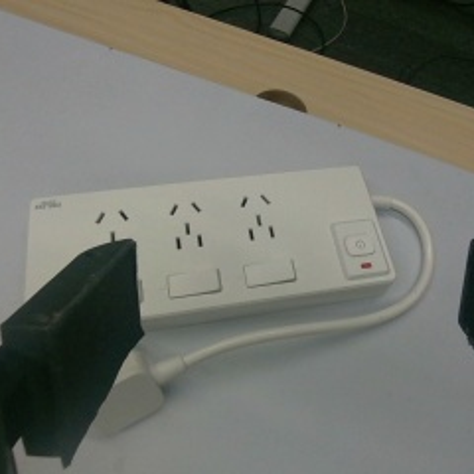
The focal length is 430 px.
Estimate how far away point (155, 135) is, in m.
0.32
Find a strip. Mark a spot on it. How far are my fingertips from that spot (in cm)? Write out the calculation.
Where the fingertips would meet: pixel (293, 261), depth ≈ 11.2 cm
Strip: pixel (212, 251), depth ≈ 25.5 cm
Ahead = object depth − fingertip depth = 25.5 − 11.2 = 14.3 cm
Right of the fingertips ≈ -3.7 cm
Down from the fingertips ≈ 0.3 cm
Distance = √(ahead² + right² + down²) = √(14.3² + (-3.7)² + 0.3²) = 14.8 cm
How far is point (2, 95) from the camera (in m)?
0.32
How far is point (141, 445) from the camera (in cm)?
22.8
